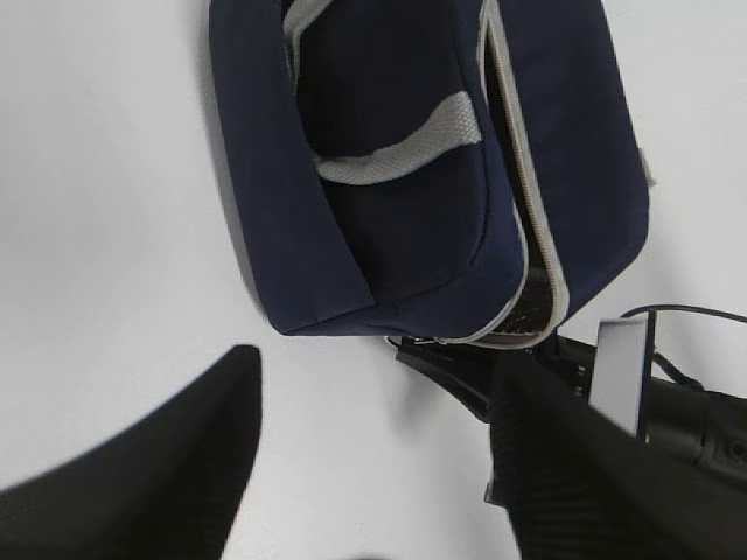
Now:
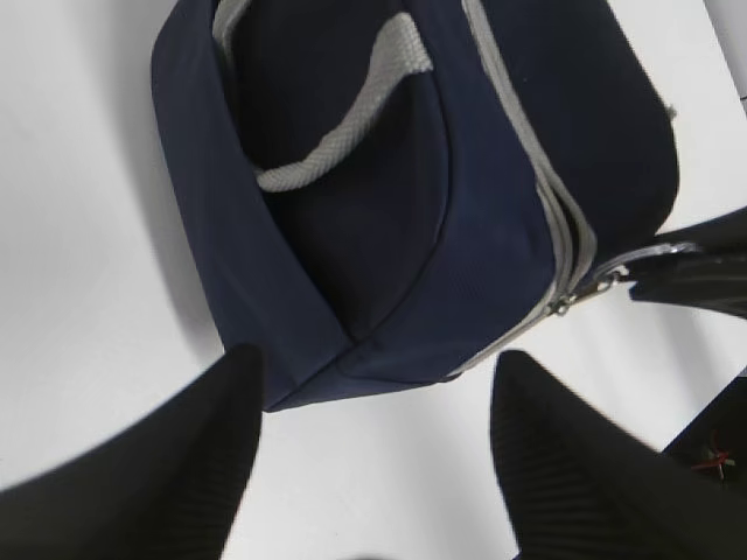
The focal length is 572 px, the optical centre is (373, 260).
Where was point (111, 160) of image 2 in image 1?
[194, 155]
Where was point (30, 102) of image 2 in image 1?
[131, 97]
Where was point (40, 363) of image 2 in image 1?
[114, 328]
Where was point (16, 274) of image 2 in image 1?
[103, 247]
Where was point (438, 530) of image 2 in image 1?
[458, 536]
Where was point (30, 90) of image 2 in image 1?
[132, 87]
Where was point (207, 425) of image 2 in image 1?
on the gripper
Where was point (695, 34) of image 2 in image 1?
out of view
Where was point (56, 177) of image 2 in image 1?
[145, 166]
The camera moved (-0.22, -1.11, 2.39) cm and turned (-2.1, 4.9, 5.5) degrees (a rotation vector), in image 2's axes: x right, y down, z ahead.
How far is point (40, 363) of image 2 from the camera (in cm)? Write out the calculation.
Same point in image 1: (114, 328)
Lens distortion: small
Without the rotation = (114, 328) rotated by (2.1, -4.9, -5.5) degrees = (61, 337)
Parallax in y = 337 - 363 = -26 px
Pixels from centre = 337 - 260 = 77 px
Depth = (focal length * move down - pixels from centre * move ahead) / parallax = (572 * (-1.11) - 77 * 2.39) / (-26) = (-634.92 - 184.03) / (-26) = -818.95 / (-26) = 31.5 cm
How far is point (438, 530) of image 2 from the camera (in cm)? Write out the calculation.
Same point in image 1: (458, 536)
Lens distortion: small
Without the rotation = (458, 536) rotated by (2.1, -4.9, -5.5) degrees = (432, 501)
Parallax in y = 501 - 530 = -29 px
Pixels from centre = 501 - 260 = 241 px
Depth = (focal length * move down - pixels from centre * move ahead) / parallax = (572 * (-1.11) - 241 * 2.39) / (-29) = (-634.92 - 575.99) / (-29) = -1210.91 / (-29) = 41.8 cm
